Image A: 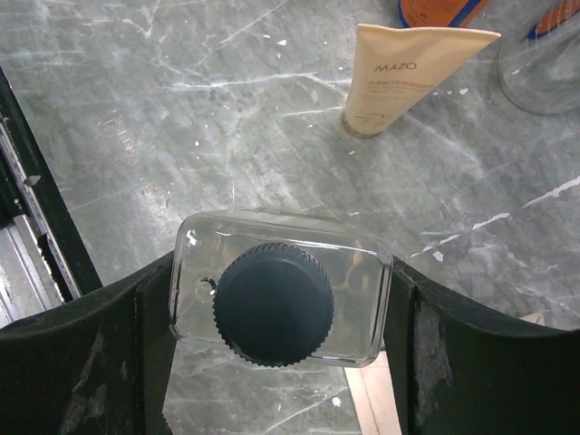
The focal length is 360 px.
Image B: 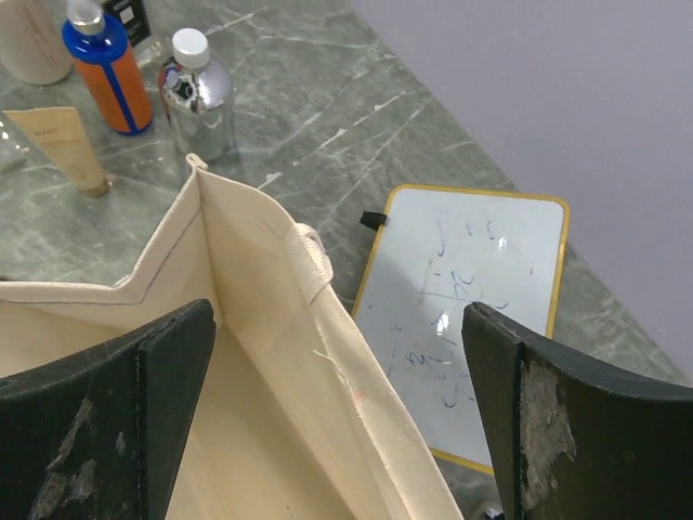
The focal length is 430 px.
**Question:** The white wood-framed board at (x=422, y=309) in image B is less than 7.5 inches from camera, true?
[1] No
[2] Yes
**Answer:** [1] No

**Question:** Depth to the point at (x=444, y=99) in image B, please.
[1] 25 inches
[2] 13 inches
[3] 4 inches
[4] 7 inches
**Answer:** [1] 25 inches

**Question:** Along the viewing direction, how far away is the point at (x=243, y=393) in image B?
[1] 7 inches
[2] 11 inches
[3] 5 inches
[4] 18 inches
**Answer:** [4] 18 inches

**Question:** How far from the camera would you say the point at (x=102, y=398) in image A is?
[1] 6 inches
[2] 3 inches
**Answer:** [2] 3 inches

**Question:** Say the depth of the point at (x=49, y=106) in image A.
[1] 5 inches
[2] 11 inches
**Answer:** [2] 11 inches

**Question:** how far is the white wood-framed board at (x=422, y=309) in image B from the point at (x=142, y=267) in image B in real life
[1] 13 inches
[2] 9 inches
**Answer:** [1] 13 inches

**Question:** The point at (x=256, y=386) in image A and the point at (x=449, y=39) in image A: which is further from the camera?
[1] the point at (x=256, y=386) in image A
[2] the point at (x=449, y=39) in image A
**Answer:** [1] the point at (x=256, y=386) in image A

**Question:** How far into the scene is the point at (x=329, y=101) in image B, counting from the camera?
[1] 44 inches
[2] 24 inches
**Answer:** [2] 24 inches

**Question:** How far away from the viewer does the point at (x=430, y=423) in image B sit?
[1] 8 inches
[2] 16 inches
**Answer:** [2] 16 inches

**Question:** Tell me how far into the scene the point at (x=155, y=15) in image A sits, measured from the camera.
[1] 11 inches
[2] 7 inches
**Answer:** [1] 11 inches

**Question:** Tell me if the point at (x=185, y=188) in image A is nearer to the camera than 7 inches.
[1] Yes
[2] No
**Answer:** [2] No

